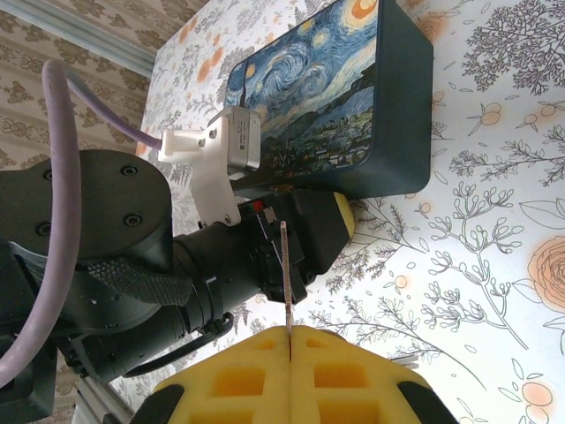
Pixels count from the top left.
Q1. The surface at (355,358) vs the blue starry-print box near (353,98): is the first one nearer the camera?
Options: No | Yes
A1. Yes

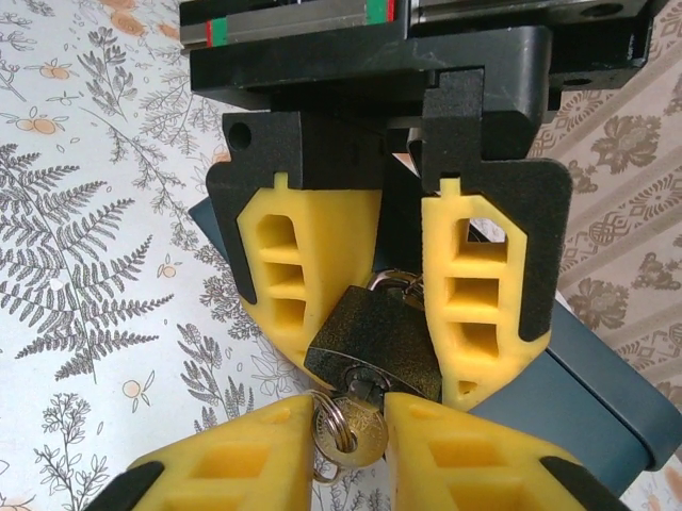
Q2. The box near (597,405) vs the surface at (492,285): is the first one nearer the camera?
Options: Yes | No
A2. No

